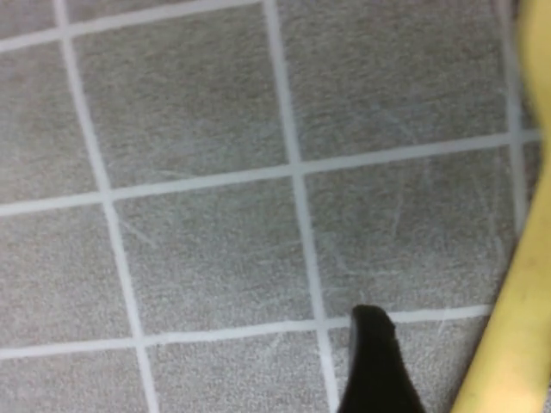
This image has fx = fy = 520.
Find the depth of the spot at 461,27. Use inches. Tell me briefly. Approximately 4.8 inches.
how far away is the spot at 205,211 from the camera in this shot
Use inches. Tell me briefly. 5.5 inches.
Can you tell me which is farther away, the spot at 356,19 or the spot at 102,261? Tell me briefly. I'd go with the spot at 102,261.
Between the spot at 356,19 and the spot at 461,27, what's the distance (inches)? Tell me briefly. 1.0 inches or so.
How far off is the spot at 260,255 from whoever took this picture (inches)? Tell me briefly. 5.5 inches, roughly.
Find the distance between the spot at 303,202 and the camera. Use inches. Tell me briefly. Somewhere near 5.3 inches.
